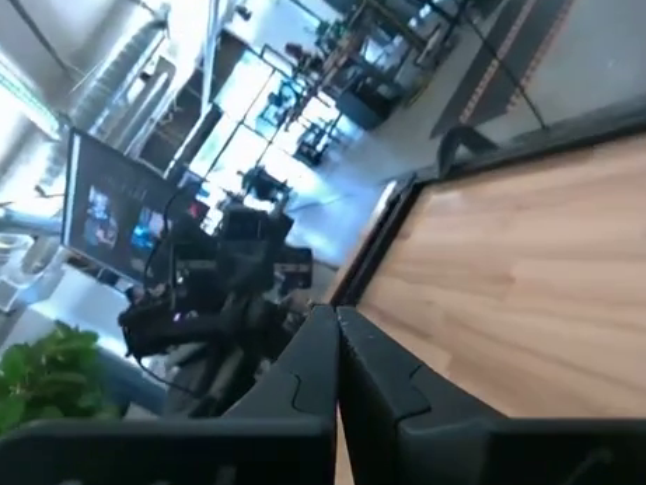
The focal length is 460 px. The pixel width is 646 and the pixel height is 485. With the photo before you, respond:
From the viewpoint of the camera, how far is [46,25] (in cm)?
378.1

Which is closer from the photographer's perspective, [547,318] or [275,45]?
[547,318]

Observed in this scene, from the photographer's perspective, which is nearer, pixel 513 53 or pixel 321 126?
pixel 513 53

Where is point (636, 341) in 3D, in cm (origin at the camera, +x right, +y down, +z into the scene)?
(21.7, 6.9, 32.5)

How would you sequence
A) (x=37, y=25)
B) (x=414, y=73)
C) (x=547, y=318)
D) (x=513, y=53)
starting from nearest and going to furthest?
(x=547, y=318)
(x=513, y=53)
(x=37, y=25)
(x=414, y=73)

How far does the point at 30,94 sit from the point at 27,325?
2311 millimetres

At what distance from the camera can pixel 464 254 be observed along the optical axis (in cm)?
58.1

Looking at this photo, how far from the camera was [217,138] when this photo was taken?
16.917ft

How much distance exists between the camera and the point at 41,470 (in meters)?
0.03

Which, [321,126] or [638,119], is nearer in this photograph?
[638,119]

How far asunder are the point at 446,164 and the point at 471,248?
0.20 m

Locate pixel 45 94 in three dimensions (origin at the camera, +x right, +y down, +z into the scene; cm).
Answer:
(-267.2, -142.4, 419.6)

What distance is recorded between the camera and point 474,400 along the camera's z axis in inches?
2.54

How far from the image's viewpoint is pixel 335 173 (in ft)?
17.55

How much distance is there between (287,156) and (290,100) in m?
0.63

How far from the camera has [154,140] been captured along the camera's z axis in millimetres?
5090

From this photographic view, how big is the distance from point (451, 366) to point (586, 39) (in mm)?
2763

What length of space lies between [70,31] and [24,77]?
74.8cm

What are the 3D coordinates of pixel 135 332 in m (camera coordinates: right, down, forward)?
(-0.327, 0.158, 0.770)

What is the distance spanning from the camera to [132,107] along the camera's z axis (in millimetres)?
4890

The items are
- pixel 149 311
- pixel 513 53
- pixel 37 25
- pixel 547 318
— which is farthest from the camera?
pixel 37 25

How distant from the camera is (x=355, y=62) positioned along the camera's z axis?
4936mm

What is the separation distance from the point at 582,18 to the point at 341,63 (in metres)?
2.64
